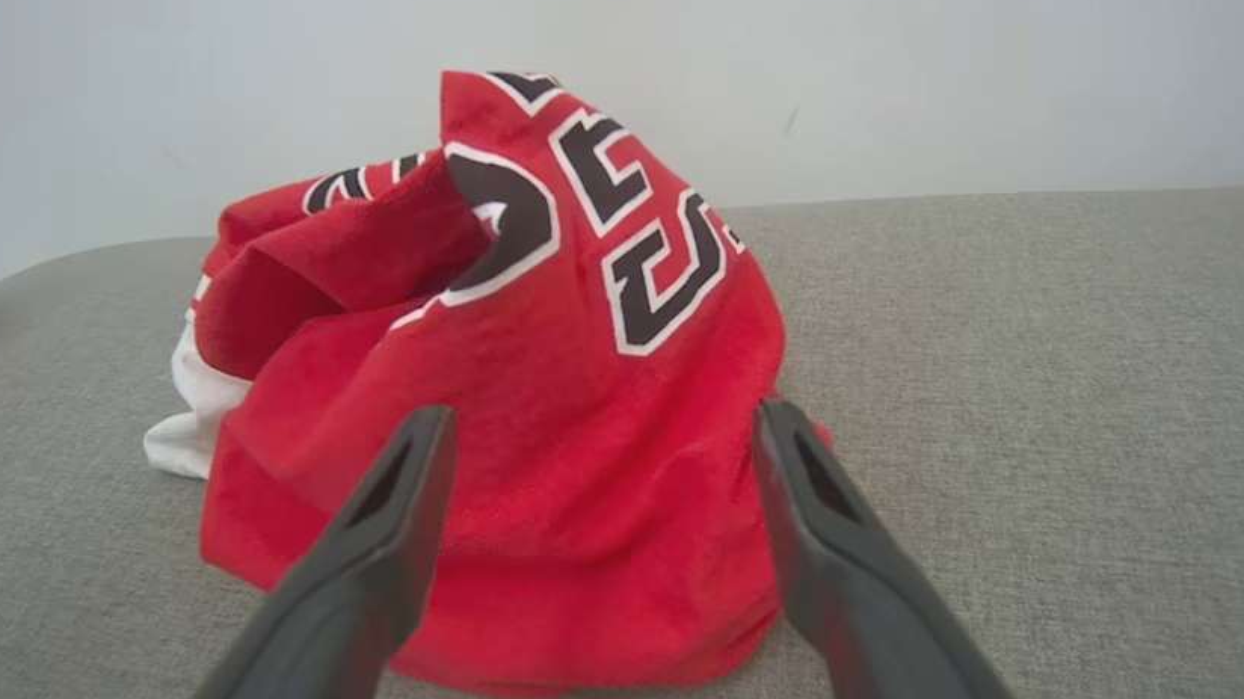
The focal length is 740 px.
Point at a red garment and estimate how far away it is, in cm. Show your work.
Location: (527, 411)
Edges: (458, 687), (476, 73)
Size in pixels = √((476 − 458)² + (687 − 73)²) = 614 px
True size ≈ 13.6 cm
Depth = focal length × true size ÷ size in pixels = 740 × 13.6 ÷ 614 = 16.4 cm
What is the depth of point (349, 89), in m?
0.58
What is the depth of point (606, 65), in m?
0.52
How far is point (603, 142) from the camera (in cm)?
17.0
